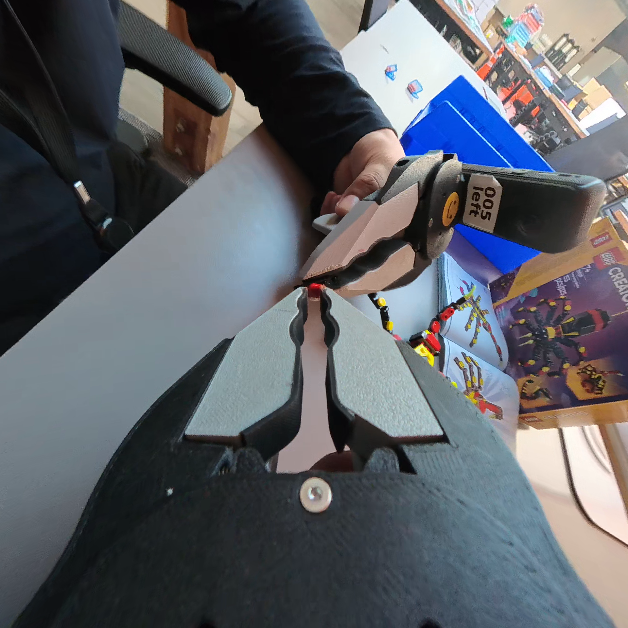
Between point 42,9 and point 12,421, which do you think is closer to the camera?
point 12,421

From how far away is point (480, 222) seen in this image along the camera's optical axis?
20.9 centimetres

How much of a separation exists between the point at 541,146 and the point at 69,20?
13.767 feet

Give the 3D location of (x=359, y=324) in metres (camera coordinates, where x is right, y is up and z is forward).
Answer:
(0.018, -0.004, 0.104)

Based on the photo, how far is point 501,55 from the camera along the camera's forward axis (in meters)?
4.430

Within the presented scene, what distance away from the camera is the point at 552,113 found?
3.188 metres

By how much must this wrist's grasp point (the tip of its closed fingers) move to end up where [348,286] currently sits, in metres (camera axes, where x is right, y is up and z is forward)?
(0.022, 0.003, 0.010)

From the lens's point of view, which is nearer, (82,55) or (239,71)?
(82,55)

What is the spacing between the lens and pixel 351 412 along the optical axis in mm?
70

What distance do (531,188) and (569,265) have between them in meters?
0.197

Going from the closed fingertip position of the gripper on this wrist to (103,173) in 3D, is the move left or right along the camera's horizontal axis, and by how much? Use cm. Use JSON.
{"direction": "left", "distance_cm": 20.8}

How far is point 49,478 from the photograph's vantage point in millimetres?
116

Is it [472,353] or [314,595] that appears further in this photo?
[472,353]

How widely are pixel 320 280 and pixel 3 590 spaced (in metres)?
0.182

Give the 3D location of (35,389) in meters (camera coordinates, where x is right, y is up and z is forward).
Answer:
(-0.133, -0.036, 0.126)

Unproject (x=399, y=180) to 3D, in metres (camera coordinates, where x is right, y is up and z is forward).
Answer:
(0.053, 0.082, 0.162)

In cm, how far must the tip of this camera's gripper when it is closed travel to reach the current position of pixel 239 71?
29.1

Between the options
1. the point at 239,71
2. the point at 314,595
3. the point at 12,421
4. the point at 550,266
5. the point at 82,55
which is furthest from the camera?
the point at 550,266

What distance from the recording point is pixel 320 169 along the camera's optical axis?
27.7 centimetres

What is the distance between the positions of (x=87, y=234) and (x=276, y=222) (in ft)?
0.598

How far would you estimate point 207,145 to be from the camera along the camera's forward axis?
3.451 ft

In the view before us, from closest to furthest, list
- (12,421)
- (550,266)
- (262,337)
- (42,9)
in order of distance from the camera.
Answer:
(262,337)
(12,421)
(42,9)
(550,266)

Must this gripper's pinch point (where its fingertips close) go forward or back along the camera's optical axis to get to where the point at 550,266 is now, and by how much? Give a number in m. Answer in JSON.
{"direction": "forward", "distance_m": 0.164}

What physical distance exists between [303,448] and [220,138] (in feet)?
4.320

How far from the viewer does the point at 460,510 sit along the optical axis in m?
0.048

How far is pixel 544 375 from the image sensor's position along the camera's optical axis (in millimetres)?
272

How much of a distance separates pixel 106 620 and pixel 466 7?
3441 mm
